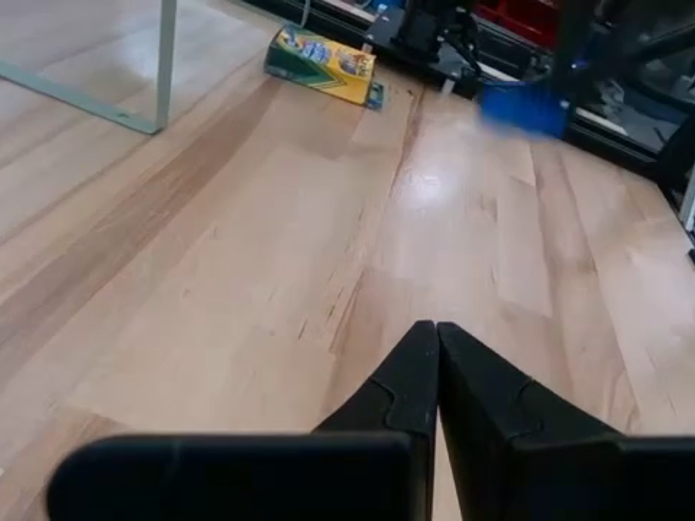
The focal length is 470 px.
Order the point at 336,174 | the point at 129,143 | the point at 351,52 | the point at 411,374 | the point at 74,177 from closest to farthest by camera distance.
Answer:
1. the point at 411,374
2. the point at 74,177
3. the point at 129,143
4. the point at 336,174
5. the point at 351,52

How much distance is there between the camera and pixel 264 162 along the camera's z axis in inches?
13.42

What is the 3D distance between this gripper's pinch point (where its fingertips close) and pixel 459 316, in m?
0.181

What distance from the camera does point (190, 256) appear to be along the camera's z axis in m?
0.256

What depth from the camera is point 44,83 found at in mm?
333

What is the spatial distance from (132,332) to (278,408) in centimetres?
7.3

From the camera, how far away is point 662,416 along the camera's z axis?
268 mm

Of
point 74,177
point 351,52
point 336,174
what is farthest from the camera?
point 351,52

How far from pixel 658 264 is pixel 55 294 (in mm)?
464

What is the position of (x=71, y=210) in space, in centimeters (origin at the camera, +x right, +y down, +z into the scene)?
(-14.2, -2.6, 25.7)

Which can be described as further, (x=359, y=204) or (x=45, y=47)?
(x=45, y=47)

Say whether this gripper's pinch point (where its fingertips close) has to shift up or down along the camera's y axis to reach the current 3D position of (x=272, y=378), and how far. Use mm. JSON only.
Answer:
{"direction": "down", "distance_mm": 33}

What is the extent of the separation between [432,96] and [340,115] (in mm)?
162

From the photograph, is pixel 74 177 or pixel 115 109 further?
pixel 115 109

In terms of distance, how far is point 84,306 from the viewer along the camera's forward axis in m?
0.218

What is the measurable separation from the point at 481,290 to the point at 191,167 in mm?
206

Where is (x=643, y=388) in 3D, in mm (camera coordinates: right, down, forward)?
(189, 82, 280)

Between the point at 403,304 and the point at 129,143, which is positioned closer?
the point at 403,304

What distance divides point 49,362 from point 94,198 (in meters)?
0.105

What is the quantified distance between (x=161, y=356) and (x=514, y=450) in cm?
18.6

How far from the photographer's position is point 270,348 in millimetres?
228

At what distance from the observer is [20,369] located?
19.0 cm

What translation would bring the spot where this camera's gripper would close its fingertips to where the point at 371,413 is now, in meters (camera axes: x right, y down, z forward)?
(-0.018, 0.001, -0.044)

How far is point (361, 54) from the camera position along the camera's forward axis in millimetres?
494

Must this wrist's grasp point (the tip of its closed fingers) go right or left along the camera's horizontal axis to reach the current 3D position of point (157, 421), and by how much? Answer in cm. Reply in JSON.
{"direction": "left", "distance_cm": 9.5}

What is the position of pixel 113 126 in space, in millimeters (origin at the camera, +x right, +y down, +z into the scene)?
(-151, -87, 320)

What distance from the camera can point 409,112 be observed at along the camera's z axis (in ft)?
1.597
